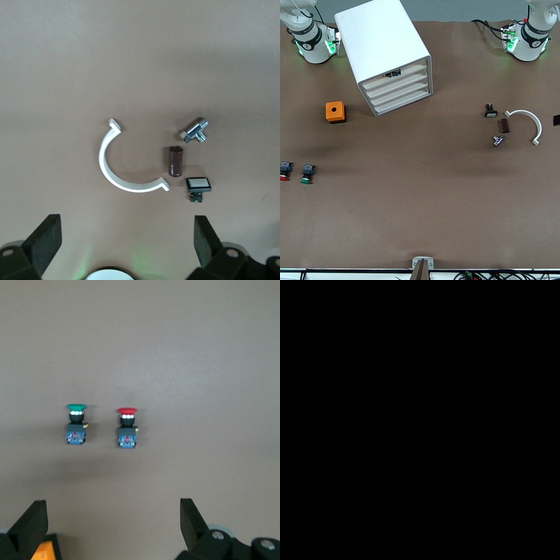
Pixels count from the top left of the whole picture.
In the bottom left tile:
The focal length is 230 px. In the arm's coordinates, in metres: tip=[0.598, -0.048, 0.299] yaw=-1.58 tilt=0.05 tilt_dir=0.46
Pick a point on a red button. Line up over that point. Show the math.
Red button: pixel (127, 429)
Going straight down, the gripper lands at: (125, 441)
Offset right in the image ≈ 0.005 m
Offset up in the image ≈ 0.023 m
Image right, in the arm's axes = (cos(yaw), sin(yaw)) = (cos(-1.58), sin(-1.58)) = (-0.009, -1.000)
Image up, in the arm's axes = (-sin(yaw), cos(yaw)) = (1.000, -0.009)
Move = offset right · image right + offset up · image up = 0.005 · (-0.009, -1.000) + 0.023 · (1.000, -0.009) = (0.023, -0.005) m
Goal = tip + move = (0.598, -0.048) + (0.023, -0.005) = (0.621, -0.053) m
Length of the move = √(0.023² + (-0.005)²) = 0.024 m
Lined up before moving (within 0.02 m)? 0.024 ≥ 0.02, so no
